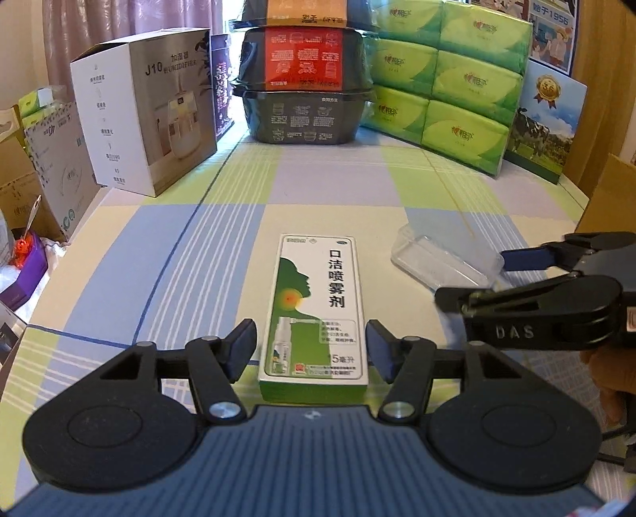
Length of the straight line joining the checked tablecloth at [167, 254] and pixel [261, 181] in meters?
0.143

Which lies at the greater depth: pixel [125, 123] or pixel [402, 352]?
pixel [125, 123]

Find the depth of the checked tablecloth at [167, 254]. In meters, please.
0.237

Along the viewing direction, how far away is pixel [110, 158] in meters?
0.284

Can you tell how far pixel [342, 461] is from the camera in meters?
0.046

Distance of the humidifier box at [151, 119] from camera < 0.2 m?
no

